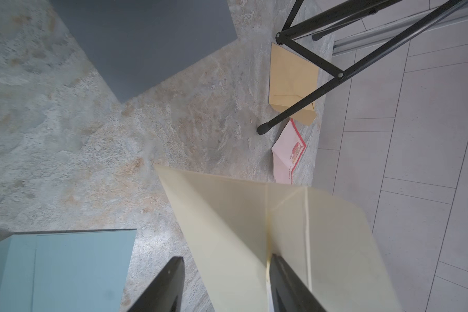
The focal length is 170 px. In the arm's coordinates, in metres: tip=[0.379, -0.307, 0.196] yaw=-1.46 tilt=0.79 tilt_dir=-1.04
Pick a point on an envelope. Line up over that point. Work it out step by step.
Envelope: at (293, 73)
Spot straight below the gripper: (134, 187)
Offset right in the picture ≈ 0.356 m
Offset up in the picture ≈ 0.192 m
Picture right, in the arm's axes = (cos(yaw), sin(yaw)) = (cos(-1.46), sin(-1.46)) = (0.111, -0.994)
Picture up, in the arm's axes = (-sin(yaw), cos(yaw)) = (0.994, 0.111)
Move = offset right · picture right + offset up · picture up = 0.356 · (0.111, -0.994) + 0.192 · (0.994, 0.111) = (0.230, -0.333) m
New position = tip + move = (0.379, -0.307) + (0.230, -0.333) = (0.609, -0.640) m
Length of the move = √(0.230² + (-0.333)²) = 0.405 m
Lined up before moving (within 0.02 m)? 0.405 ≥ 0.02, so no
